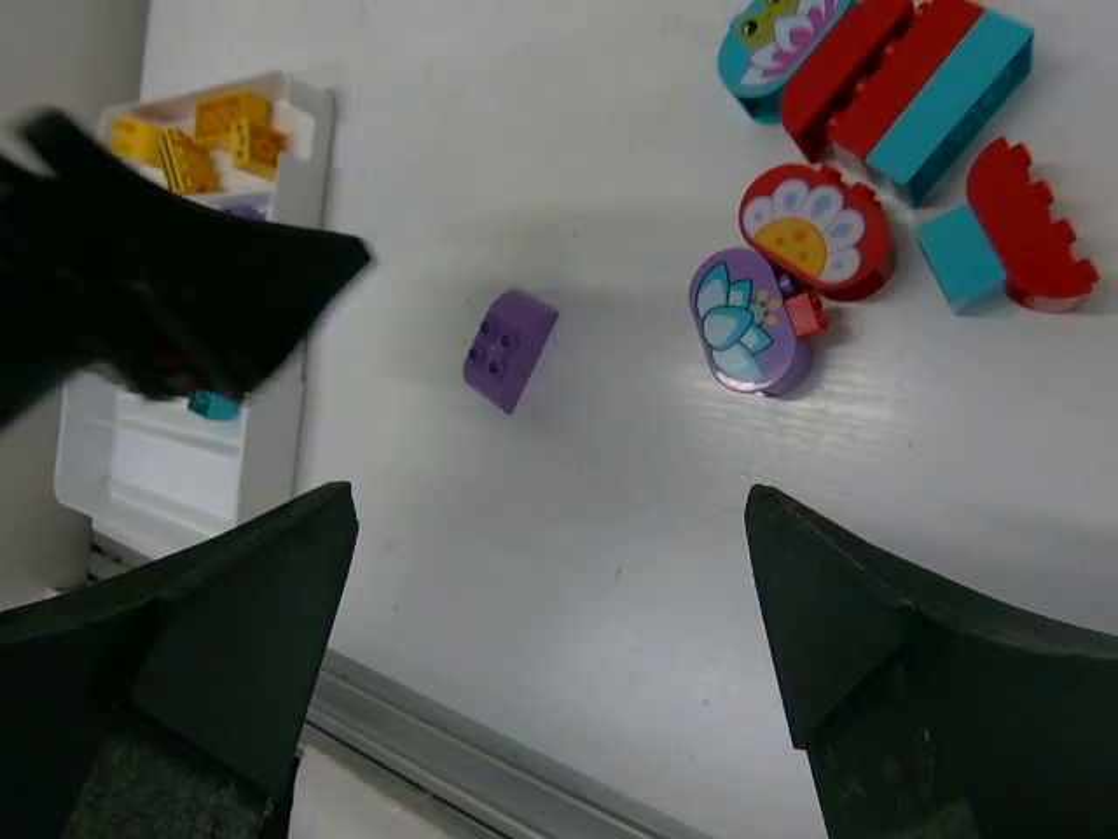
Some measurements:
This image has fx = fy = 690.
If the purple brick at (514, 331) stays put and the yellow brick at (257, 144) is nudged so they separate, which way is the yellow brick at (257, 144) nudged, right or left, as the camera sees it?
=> left
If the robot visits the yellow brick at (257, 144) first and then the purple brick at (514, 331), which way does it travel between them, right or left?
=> right
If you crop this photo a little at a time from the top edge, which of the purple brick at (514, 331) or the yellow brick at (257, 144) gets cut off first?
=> the yellow brick
